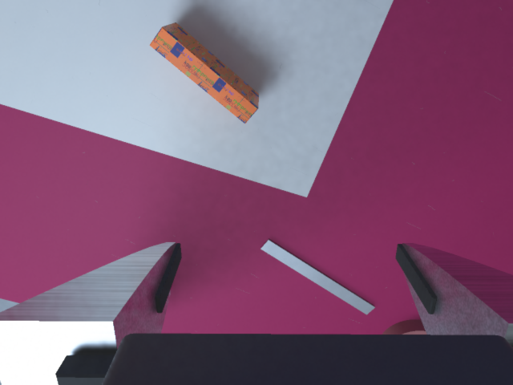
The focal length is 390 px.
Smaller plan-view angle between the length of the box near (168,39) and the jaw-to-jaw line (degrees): 41
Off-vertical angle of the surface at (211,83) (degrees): 90
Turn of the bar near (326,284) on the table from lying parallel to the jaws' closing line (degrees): 37
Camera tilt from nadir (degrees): 27
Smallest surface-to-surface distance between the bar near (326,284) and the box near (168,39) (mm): 193
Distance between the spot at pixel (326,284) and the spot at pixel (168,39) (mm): 409
